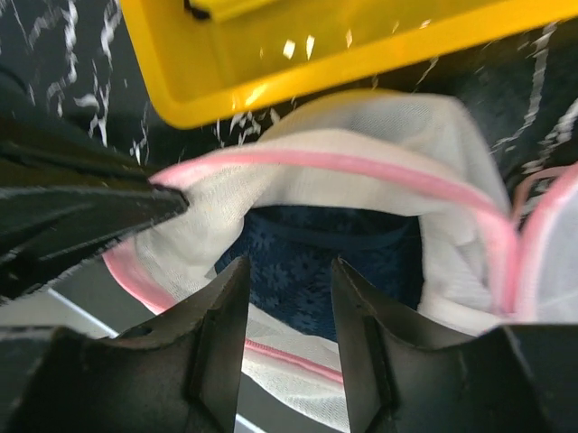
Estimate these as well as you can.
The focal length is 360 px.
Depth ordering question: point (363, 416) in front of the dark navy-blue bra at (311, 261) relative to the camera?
yes

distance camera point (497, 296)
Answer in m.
approx. 0.157 meters

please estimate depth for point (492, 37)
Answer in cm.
approx. 13.2 centimeters

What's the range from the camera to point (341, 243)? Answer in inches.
approx. 6.5 inches

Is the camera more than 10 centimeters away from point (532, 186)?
yes

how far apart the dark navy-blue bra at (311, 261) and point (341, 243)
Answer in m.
approx. 0.018 meters

